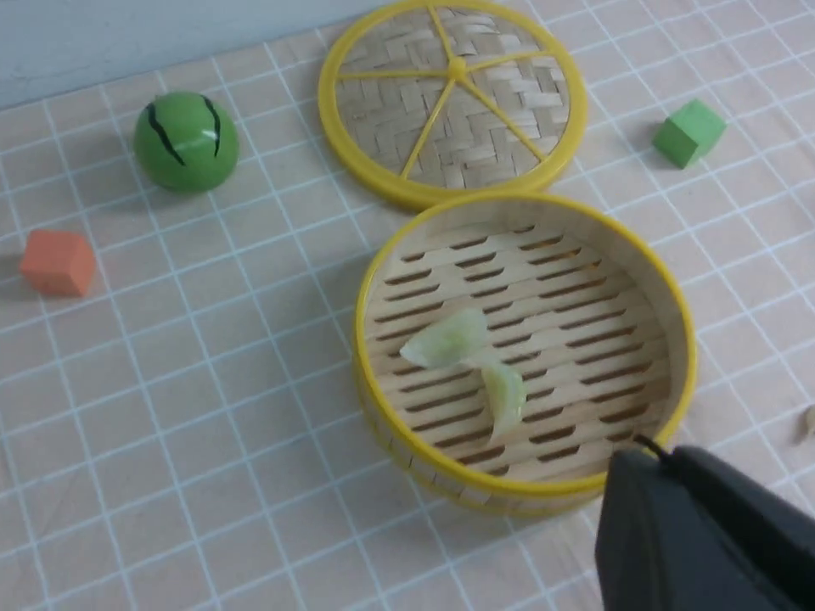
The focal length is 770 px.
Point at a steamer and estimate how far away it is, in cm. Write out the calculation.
Position in the image: (360, 339)
Opposite edges: (386, 448), (650, 248)
Span in the image = sqrt((650 - 386)**2 + (448 - 248)**2) = 331 px
Actual span ~ 22.5 cm
Depth = focal length * actual span / span in the image = 770 * 22.5 / 331 = 52.3 cm
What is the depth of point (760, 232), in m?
0.636
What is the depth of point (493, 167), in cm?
62.4
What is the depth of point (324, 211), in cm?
61.9
